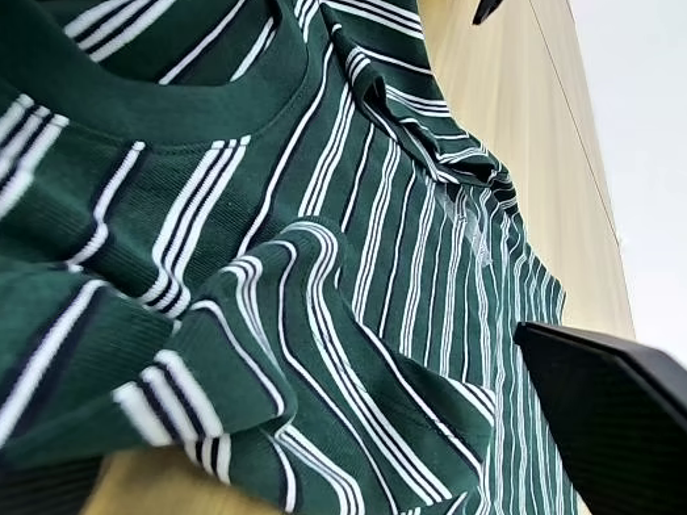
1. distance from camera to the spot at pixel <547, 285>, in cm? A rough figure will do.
37
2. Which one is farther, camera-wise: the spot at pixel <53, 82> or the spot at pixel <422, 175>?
spot at pixel <422, 175>
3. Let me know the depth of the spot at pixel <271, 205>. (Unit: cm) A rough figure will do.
14
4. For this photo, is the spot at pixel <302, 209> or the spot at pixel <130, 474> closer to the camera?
spot at pixel <130, 474>
